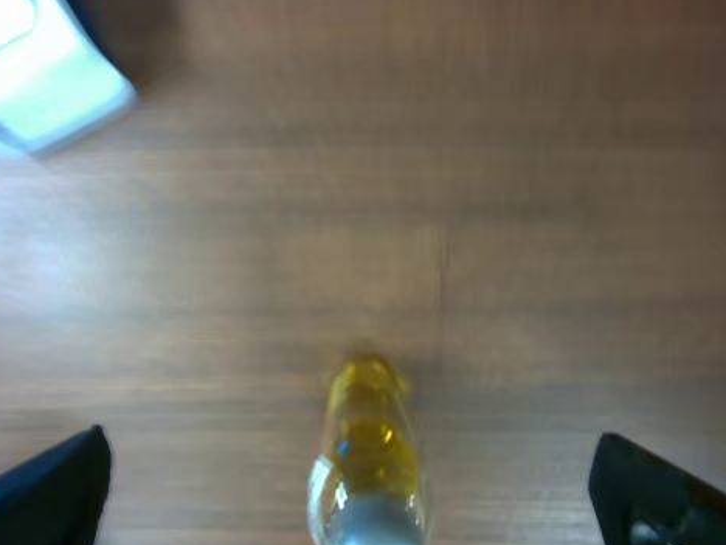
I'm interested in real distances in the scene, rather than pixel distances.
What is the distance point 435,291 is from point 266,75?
157mm

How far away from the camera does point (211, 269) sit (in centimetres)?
29.2

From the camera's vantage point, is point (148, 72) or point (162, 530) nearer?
point (148, 72)

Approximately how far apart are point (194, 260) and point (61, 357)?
0.330ft

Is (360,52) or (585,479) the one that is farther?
(585,479)

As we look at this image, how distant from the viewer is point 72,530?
82 mm

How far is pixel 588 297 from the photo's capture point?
296mm

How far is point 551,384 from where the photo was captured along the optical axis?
0.30 meters

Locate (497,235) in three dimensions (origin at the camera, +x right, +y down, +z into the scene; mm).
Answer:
(77, -22, 293)

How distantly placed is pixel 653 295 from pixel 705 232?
47 millimetres

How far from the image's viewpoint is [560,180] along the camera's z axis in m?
0.29

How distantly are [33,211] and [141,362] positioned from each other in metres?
0.11

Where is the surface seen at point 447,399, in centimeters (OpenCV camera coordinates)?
(5.0, 7.5, 30.0)

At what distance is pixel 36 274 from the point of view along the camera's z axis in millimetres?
290

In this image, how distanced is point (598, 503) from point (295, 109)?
0.816 feet

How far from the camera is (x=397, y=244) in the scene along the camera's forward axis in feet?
0.96

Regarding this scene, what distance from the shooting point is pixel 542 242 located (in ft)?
0.96

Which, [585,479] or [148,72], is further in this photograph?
[585,479]

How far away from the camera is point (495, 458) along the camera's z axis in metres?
0.30

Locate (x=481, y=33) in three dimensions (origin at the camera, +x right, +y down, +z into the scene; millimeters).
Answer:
(67, -135, 284)

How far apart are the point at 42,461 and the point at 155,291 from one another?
229mm
